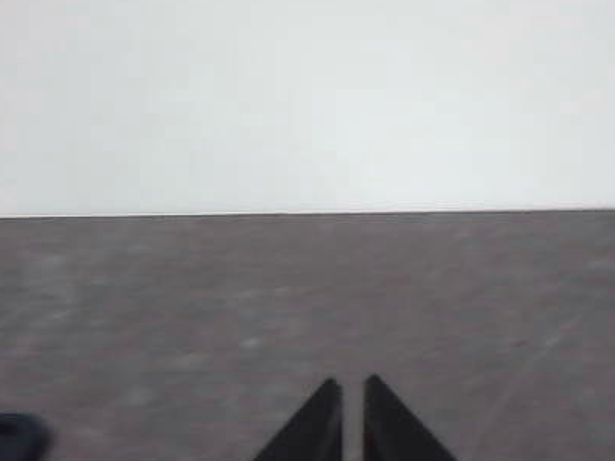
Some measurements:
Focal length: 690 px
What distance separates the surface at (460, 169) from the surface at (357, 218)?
12.1 centimeters
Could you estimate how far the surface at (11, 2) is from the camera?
68.3 centimeters
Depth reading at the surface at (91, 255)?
65.2 centimeters
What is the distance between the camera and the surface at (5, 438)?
39.0 centimeters
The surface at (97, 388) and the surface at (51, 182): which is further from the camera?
The surface at (51, 182)
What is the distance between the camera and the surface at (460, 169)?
72.8 centimeters
